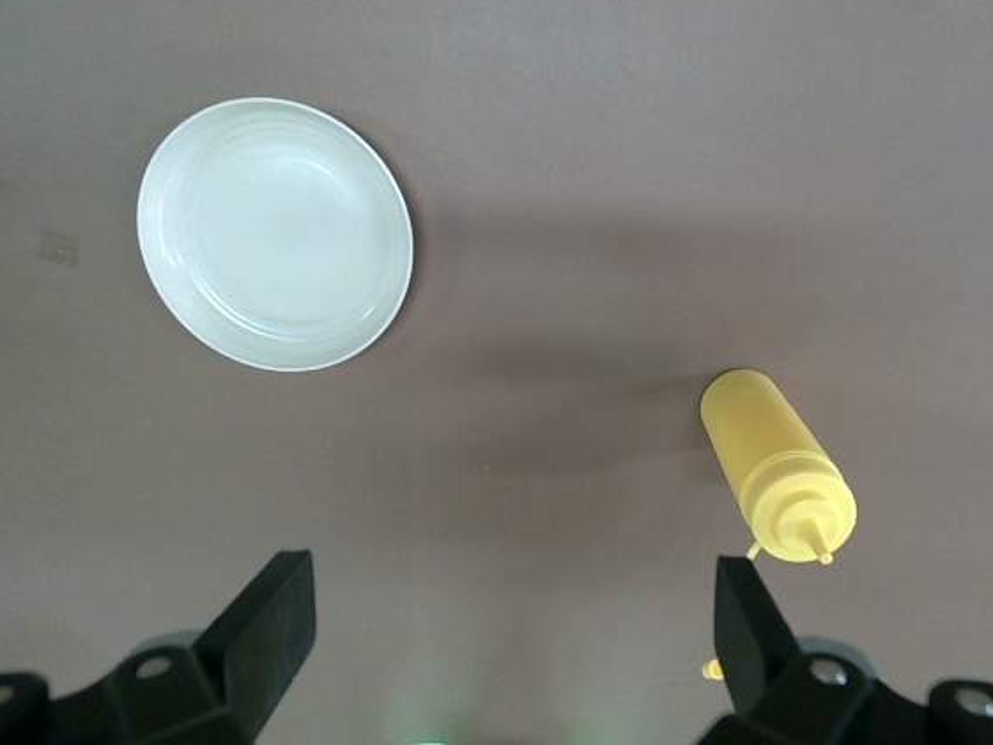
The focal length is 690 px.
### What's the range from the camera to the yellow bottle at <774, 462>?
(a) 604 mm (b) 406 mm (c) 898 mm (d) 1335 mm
b

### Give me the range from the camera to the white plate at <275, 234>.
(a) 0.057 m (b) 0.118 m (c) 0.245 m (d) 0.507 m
d

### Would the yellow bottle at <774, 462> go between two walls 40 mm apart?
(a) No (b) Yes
a

